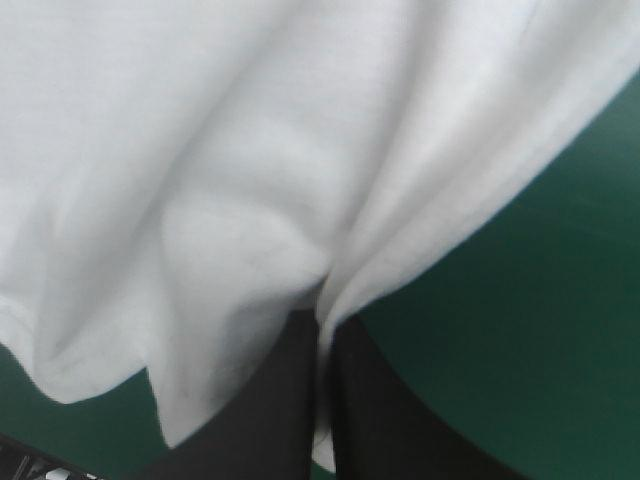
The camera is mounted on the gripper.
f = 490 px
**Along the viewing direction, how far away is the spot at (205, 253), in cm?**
~11.4 cm

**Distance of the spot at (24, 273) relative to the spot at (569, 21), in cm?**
~14.5 cm

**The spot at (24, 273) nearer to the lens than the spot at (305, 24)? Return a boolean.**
False

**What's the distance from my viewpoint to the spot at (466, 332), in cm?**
~11.2 cm

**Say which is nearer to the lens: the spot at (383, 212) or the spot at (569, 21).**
The spot at (569, 21)

